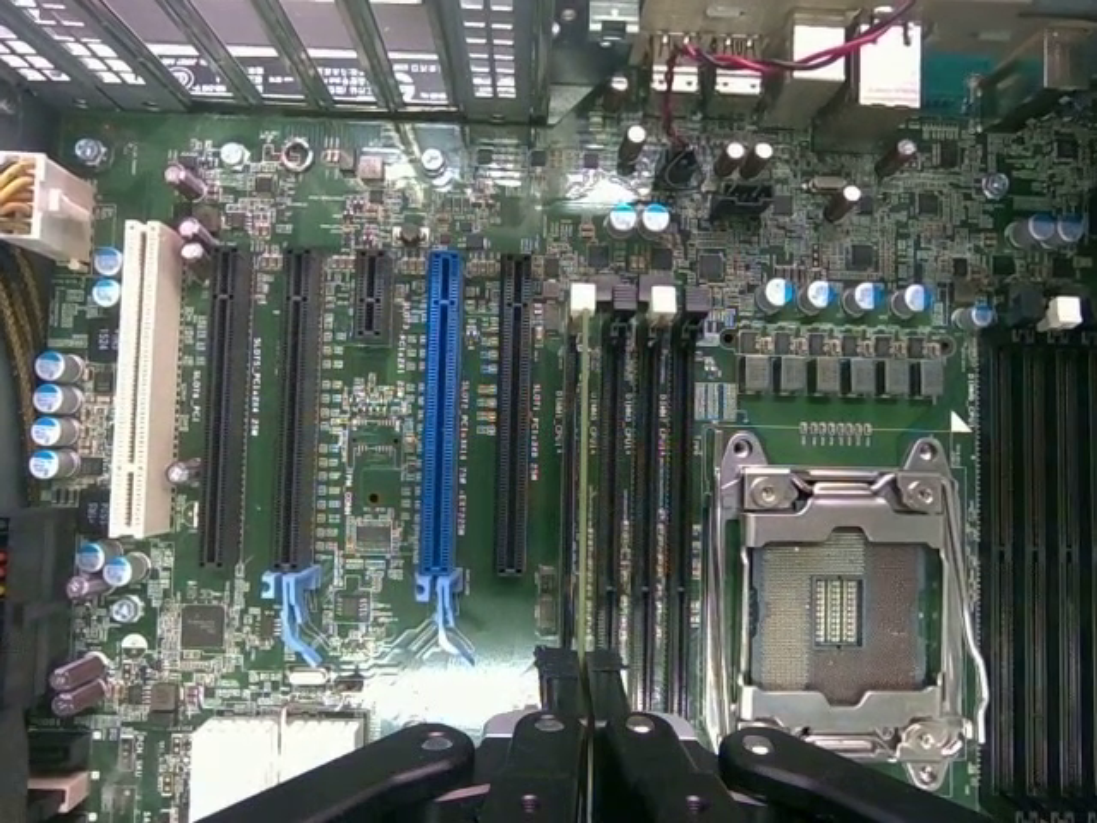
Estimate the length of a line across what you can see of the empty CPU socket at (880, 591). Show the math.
True size ≈ 6.6 cm
Opposite edges: (744, 611), (965, 579)
Size in pixels = sqrt((965 - 744)^2 + (611 - 579)^2) = 223 px
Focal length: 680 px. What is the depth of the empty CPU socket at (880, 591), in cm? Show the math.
Distance from the camera = focal length * true size / size in pixels = 680 * 6.6 / 223 = 20.1 cm
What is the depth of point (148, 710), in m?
0.19
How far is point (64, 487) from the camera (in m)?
0.19
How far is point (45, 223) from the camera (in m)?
0.18
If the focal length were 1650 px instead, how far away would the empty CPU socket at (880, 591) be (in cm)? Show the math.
Distance from the camera = focal length * true size / size in pixels = 1650 * 6.6 / 223 = 48.8 cm
